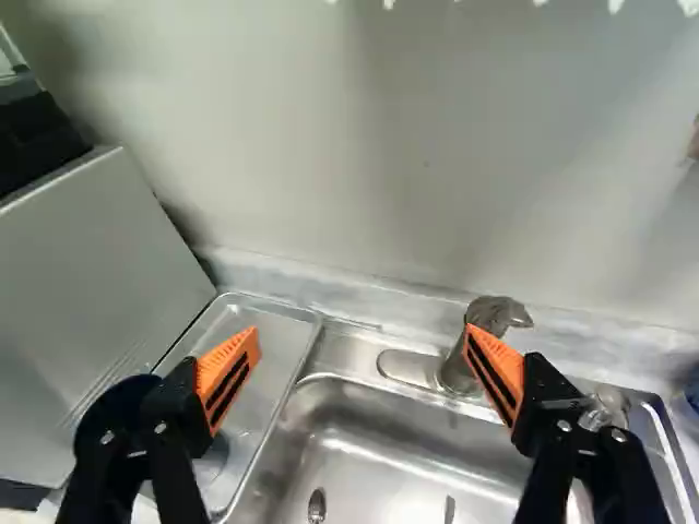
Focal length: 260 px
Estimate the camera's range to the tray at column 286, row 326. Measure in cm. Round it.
About 51 centimeters
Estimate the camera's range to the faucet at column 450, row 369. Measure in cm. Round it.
About 38 centimeters
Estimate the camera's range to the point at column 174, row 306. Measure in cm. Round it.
About 44 centimeters
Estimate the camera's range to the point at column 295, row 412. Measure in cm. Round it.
About 44 centimeters
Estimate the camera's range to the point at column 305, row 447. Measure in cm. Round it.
About 50 centimeters
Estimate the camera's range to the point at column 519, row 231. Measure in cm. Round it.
About 34 centimeters
